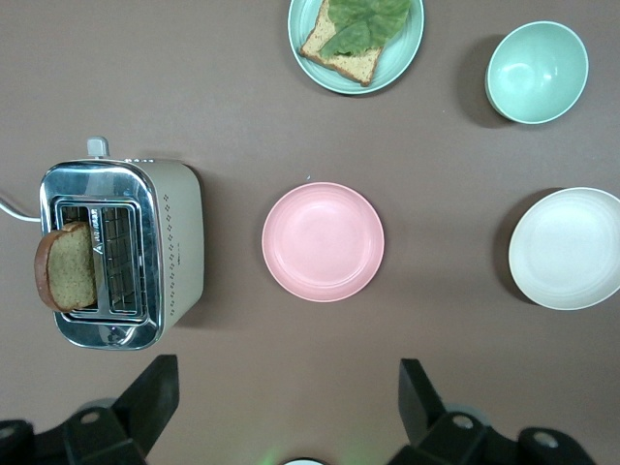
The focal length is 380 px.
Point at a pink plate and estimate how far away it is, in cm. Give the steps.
Position in the image: (322, 242)
Edge pixels: (262, 242), (384, 242)
Apparent span = 384 − 262 = 122 px
Physical span ≈ 20.1 cm
Distance = focal length × physical span ÷ apparent span = 380 × 20.1 ÷ 122 = 62.6 cm
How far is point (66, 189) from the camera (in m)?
0.46
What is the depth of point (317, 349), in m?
0.67
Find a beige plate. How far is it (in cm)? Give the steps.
Position in the image: (566, 248)
Edge pixels: (563, 189), (563, 310)
Apparent span = 310 − 189 = 121 px
Physical span ≈ 19.3 cm
Distance = focal length × physical span ÷ apparent span = 380 × 19.3 ÷ 121 = 60.6 cm
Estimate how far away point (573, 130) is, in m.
0.57
